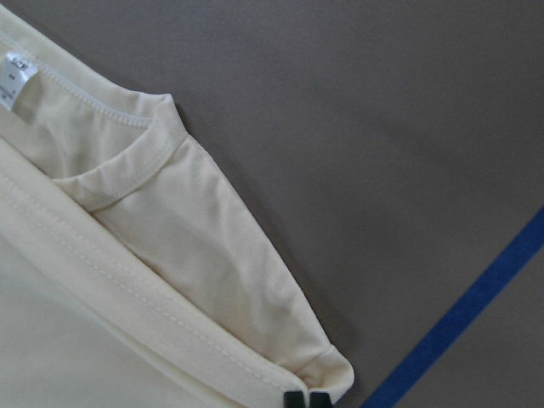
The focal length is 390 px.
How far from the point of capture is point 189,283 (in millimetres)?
192

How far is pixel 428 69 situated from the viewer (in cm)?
16.9

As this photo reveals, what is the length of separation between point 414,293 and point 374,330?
24mm

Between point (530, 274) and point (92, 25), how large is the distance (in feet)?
0.773

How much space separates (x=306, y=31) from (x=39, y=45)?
0.142 meters

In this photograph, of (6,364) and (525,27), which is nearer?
(525,27)

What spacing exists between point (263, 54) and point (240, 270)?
0.102m

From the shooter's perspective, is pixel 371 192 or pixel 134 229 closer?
pixel 371 192

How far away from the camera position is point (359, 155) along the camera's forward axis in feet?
0.576

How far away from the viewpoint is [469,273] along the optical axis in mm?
168

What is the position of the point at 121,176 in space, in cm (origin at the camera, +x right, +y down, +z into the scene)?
(-7.6, -1.3, 19.7)

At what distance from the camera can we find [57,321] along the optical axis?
0.205 m

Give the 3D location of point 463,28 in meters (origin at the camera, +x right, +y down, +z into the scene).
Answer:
(0.080, -0.074, 0.165)

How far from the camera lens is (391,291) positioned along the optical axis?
17.4cm

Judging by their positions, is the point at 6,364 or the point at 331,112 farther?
the point at 6,364

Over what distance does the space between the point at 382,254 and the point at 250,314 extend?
6.7 centimetres

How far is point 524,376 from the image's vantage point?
16.4 cm

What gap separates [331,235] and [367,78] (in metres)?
0.071

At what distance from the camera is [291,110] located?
181 millimetres

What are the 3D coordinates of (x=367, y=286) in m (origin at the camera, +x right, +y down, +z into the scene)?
(0.042, 0.037, 0.176)

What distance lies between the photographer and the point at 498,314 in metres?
0.166
